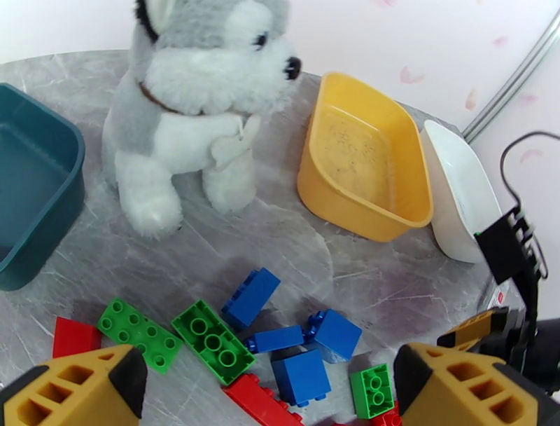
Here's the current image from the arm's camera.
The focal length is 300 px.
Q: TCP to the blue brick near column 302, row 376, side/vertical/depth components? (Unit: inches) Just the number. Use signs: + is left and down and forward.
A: -0.8, +4.4, +2.5
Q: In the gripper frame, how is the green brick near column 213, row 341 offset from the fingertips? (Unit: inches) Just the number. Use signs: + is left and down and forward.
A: +1.8, +3.7, +3.3
